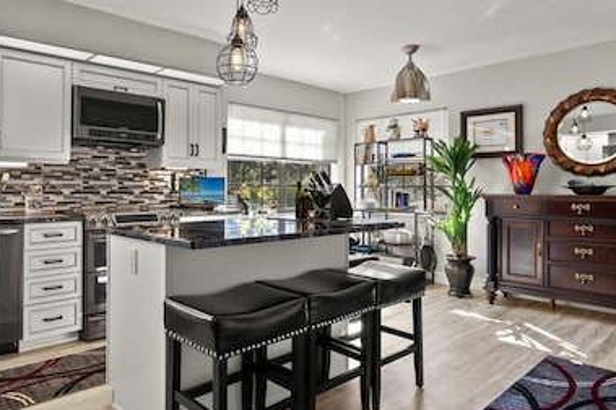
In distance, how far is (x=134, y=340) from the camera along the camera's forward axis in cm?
224

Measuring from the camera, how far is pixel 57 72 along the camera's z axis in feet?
11.6

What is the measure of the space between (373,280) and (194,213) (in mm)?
2638

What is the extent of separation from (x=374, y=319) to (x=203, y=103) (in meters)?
2.98

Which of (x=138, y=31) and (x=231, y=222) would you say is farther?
(x=138, y=31)

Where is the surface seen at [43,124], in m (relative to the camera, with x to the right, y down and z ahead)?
(-2.03, -0.62, 3.46)

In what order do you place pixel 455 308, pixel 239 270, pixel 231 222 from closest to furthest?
pixel 239 270 → pixel 231 222 → pixel 455 308

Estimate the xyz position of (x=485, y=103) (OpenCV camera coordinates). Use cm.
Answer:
(197, -115, 537)

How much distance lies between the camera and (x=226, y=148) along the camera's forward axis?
16.5 feet

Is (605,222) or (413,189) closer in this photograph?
(605,222)

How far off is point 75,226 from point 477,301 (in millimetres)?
3842

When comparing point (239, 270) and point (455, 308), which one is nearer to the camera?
point (239, 270)

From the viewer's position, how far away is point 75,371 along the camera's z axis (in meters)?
2.91

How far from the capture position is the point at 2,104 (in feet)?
10.6

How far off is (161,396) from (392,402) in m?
1.23

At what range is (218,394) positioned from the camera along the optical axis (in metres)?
1.73

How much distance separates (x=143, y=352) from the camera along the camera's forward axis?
2167mm

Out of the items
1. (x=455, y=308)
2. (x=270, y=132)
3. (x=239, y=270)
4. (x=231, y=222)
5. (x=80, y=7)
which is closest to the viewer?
(x=239, y=270)

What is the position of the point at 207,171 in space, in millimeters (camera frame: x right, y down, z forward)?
(-1046, -346, 4770)

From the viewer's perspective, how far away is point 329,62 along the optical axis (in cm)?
521

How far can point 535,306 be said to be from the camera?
4759 mm

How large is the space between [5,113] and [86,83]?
0.67 meters

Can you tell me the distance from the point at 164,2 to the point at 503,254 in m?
3.88
